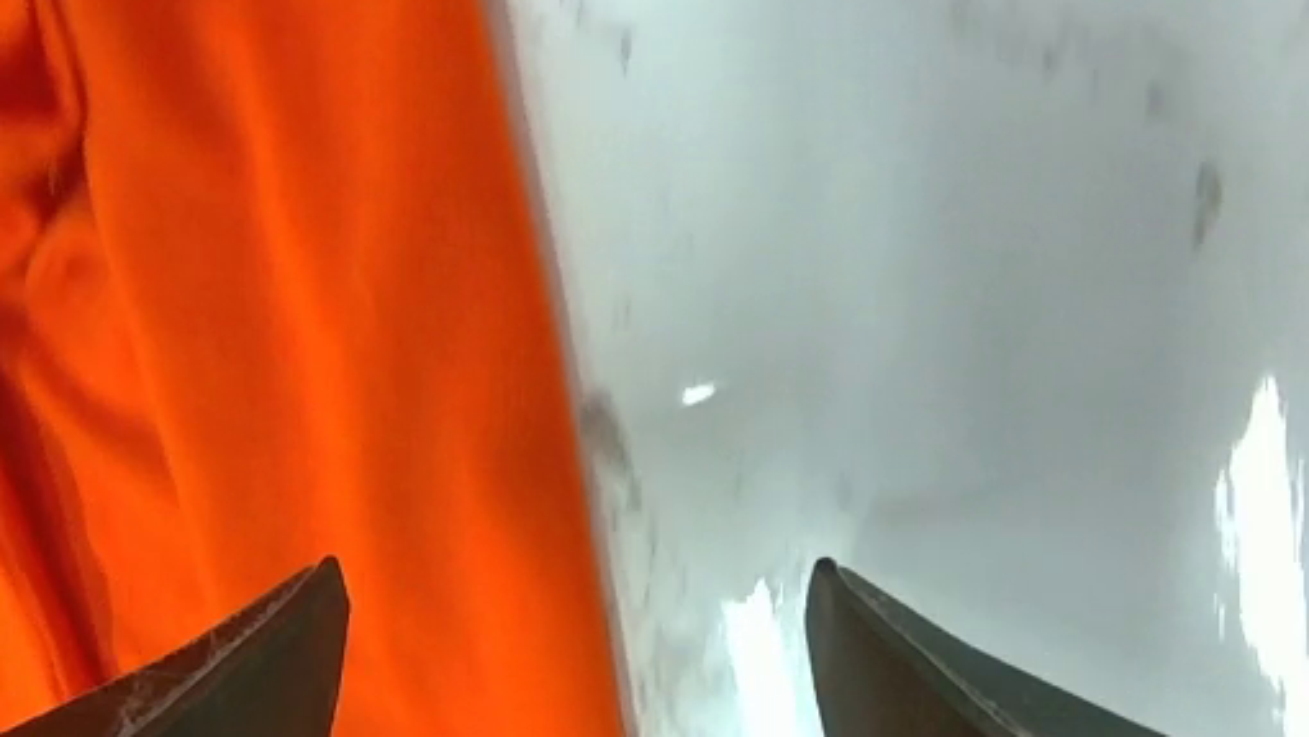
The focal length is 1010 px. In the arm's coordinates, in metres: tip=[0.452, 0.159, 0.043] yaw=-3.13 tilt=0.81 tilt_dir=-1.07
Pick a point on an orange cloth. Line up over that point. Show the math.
Orange cloth: at (142, 165)
Going straight down, the gripper lands at: (651, 544)
Error right in the picture ≈ -0.087 m
Error up in the picture ≈ 0.067 m
Picture right, in the arm's axes = (cos(yaw), sin(yaw)) = (cos(-3.13), sin(-3.13)) = (-1.000, -0.012)
Picture up, in the arm's axes = (-sin(yaw), cos(yaw)) = (0.012, -1.000)
Move = error right × picture right + error up × picture up = -0.087 × (-1.000, -0.012) + 0.067 × (0.012, -1.000) = (0.088, -0.066) m
Goal = tip + move = (0.452, 0.159) + (0.088, -0.066) = (0.540, 0.093) m
Distance to move = √(0.088² + (-0.066)²) = 0.110 m
Lined up before moving (within 0.02 m)? 0.110 ≥ 0.02, so no
